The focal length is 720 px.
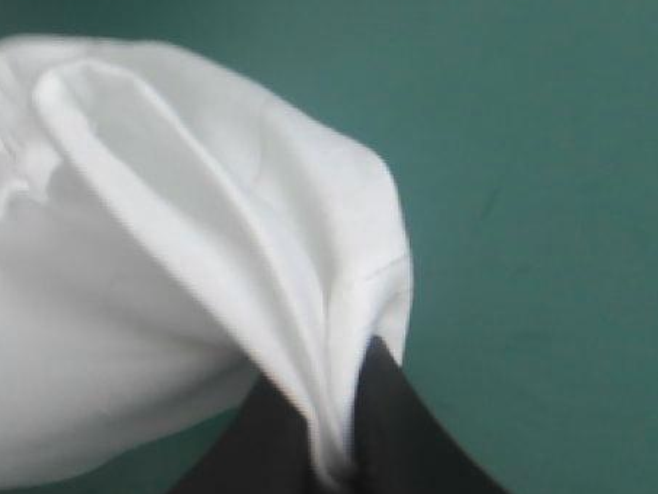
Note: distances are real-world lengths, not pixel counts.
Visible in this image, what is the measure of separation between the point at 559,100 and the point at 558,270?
0.186 ft

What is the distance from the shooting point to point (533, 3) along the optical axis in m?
0.237

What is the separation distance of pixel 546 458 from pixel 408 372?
53mm

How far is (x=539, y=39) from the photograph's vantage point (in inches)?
9.37

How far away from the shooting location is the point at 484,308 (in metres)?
0.239

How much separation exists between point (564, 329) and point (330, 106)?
0.107 meters

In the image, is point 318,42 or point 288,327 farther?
point 318,42

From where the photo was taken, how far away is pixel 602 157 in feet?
0.792

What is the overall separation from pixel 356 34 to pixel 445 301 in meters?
0.093

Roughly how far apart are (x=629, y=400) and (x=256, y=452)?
194mm

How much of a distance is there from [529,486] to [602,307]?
0.063 m

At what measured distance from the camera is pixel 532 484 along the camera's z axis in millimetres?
242

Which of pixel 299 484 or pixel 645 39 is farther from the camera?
pixel 645 39

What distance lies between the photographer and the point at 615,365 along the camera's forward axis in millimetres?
243

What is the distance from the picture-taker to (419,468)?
0.081 m

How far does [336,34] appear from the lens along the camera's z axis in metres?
0.233

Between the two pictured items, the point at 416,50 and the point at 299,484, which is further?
the point at 416,50

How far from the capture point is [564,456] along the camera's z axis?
0.242 meters

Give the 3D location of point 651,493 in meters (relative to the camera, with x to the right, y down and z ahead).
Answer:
(0.106, 0.080, 0.245)

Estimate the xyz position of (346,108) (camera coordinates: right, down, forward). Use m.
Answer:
(0.006, -0.046, 0.234)

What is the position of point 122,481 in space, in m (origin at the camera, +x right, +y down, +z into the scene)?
(-0.063, 0.072, 0.227)
